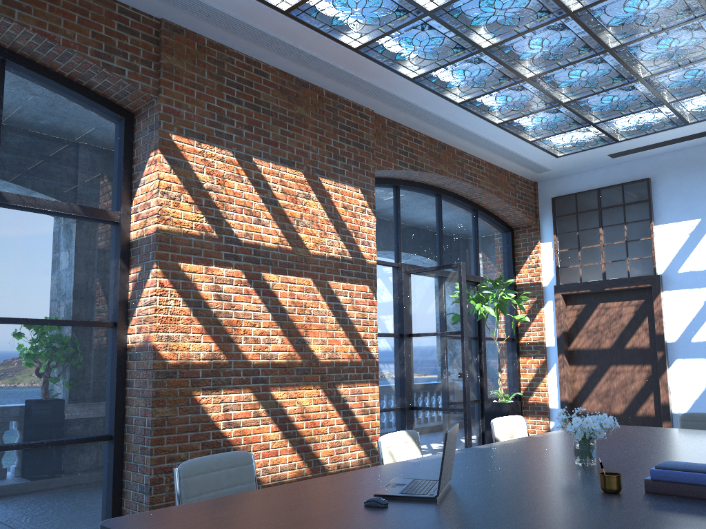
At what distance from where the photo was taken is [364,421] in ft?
19.1

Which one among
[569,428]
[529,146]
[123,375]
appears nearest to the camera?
[569,428]

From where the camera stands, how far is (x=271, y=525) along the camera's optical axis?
2.15 metres

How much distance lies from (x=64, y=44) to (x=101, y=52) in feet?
0.84

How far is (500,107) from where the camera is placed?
640cm

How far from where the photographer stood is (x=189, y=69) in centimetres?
477

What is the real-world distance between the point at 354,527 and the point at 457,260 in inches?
248

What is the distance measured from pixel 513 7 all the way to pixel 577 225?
14.8ft

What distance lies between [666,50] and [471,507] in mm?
4673

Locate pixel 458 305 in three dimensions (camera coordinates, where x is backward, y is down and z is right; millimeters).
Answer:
(-6695, 182, 1160)

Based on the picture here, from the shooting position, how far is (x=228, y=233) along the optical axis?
4.89m

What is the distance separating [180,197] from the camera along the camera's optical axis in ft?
15.1

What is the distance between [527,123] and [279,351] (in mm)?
3882

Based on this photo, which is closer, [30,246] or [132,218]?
[30,246]

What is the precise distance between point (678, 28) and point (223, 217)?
13.0ft

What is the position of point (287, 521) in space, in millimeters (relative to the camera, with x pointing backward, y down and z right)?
(-2201, 840, -235)

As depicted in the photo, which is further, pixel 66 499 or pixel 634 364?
pixel 634 364

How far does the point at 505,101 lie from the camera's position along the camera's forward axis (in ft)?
20.5

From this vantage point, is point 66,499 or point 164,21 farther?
point 164,21

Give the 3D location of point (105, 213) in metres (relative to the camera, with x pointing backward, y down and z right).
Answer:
(-4.60, -0.57, -1.86)

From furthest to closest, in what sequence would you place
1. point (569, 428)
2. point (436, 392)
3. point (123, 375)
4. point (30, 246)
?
point (436, 392) > point (123, 375) > point (30, 246) > point (569, 428)

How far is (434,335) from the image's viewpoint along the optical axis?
6865 mm

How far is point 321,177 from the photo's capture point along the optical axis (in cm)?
573
